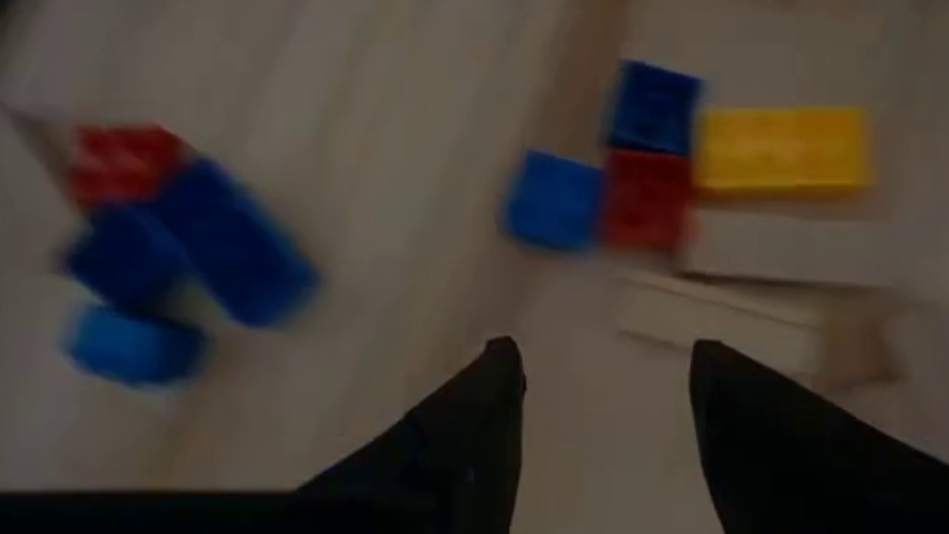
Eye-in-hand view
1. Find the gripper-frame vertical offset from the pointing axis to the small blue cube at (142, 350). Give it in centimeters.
4.6 cm down.
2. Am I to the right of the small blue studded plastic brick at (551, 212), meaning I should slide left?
Yes.
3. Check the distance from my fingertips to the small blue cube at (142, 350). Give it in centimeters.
Approx. 19.1 cm.
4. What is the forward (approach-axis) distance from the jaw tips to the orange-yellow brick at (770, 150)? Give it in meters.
Approx. 0.138 m.
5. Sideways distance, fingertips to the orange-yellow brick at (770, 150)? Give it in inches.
2.8 in to the right.
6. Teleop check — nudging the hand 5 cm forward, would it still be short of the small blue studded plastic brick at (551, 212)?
Yes.
